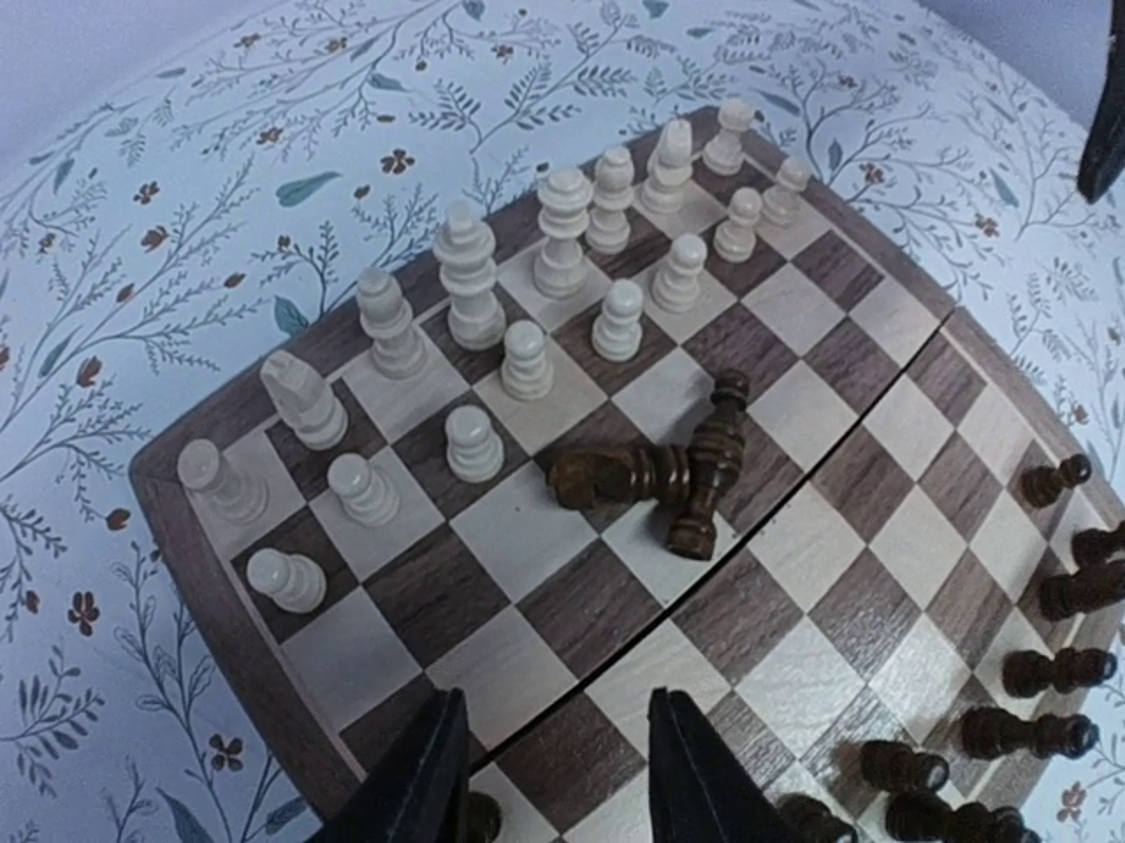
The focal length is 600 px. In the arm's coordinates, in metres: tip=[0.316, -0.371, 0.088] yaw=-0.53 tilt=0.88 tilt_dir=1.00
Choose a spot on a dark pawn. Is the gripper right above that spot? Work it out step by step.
Dark pawn: pixel (892, 768)
Spot straight below the gripper: (550, 701)
Error right in the image ≈ 0.095 m
Error up in the image ≈ -0.027 m
Image right, in the arm's axes = (cos(yaw), sin(yaw)) = (cos(-0.53), sin(-0.53)) = (0.863, -0.506)
Image up, in the arm's axes = (-sin(yaw), cos(yaw)) = (0.506, 0.863)
Move = error right × image right + error up × image up = 0.095 × (0.863, -0.506) + (-0.027) × (0.506, 0.863) = (0.068, -0.071) m
Target = tip + move = (0.316, -0.371) + (0.068, -0.071) = (0.384, -0.442) m
Length of the move = √(0.068² + (-0.071)²) = 0.098 m
Lined up (within 0.02 m)? 0.098 ≥ 0.02, so no
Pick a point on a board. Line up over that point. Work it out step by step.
Board: pixel (494, 592)
Spot straight below the gripper: (550, 701)
Error right in the image ≈ -0.015 m
Error up in the image ≈ 0.029 m
Image right, in the arm's axes = (cos(yaw), sin(yaw)) = (cos(-0.53), sin(-0.53)) = (0.863, -0.506)
Image up, in the arm's axes = (-sin(yaw), cos(yaw)) = (0.506, 0.863)
Move = error right × image right + error up × image up = -0.015 × (0.863, -0.506) + 0.029 × (0.506, 0.863) = (0.002, 0.033) m
Target = tip + move = (0.316, -0.371) + (0.002, 0.033) = (0.318, -0.338) m
Length of the move = √(0.002² + 0.033²) = 0.033 m
Lined up before moving (within 0.02 m)? 0.033 ≥ 0.02, so no
